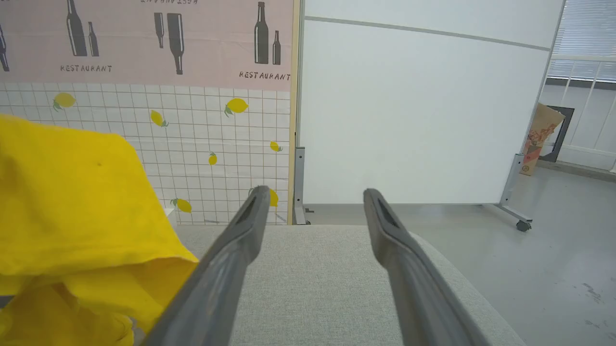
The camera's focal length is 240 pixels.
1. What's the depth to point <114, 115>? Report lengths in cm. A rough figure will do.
80 centimeters
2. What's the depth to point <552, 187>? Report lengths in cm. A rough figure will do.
178 centimeters
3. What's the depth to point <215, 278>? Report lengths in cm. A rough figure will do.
6 centimeters
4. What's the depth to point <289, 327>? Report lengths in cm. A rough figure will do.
27 centimeters
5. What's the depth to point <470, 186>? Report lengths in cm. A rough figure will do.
123 centimeters
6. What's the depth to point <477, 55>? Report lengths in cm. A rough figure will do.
101 centimeters
